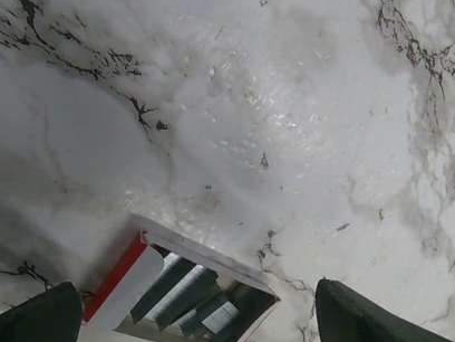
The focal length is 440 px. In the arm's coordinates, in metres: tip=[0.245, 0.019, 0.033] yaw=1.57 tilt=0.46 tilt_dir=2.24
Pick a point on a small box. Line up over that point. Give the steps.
Small box: at (173, 293)
Where the gripper would land: (178, 255)
Gap right in the image ≈ -0.004 m
Gap up in the image ≈ -0.018 m
Image right, in the arm's axes = (cos(yaw), sin(yaw)) = (cos(1.57), sin(1.57)) = (0.001, 1.000)
Image up, in the arm's axes = (-sin(yaw), cos(yaw)) = (-1.000, 0.001)
Move = gap right * image right + gap up * image up = -0.004 * (0.001, 1.000) + (-0.018) * (-1.000, 0.001) = (0.018, -0.004) m
New position = tip + move = (0.245, 0.019) + (0.018, -0.004) = (0.263, 0.015) m
Length of the move = sqrt(0.018^2 + (-0.004)^2) = 0.018 m
Lined up already (within 0.02 m)? 0.018 < 0.02, so yes
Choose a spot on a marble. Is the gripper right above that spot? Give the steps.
Marble: at (354, 123)
Where the gripper would land: (178, 255)
Gap right in the image ≈ 0.070 m
Gap up in the image ≈ 0.042 m
Image right, in the arm's axes = (cos(yaw), sin(yaw)) = (cos(1.57), sin(1.57)) = (0.001, 1.000)
Image up, in the arm's axes = (-sin(yaw), cos(yaw)) = (-1.000, 0.001)
Move = gap right * image right + gap up * image up = 0.070 * (0.001, 1.000) + 0.042 * (-1.000, 0.001) = (-0.042, 0.070) m
New position = tip + move = (0.245, 0.019) + (-0.042, 0.070) = (0.203, 0.089) m
Length of the move = sqrt((-0.042)^2 + 0.070^2) = 0.082 m
Lined up (within 0.02 m)? 0.082 >= 0.02, so no
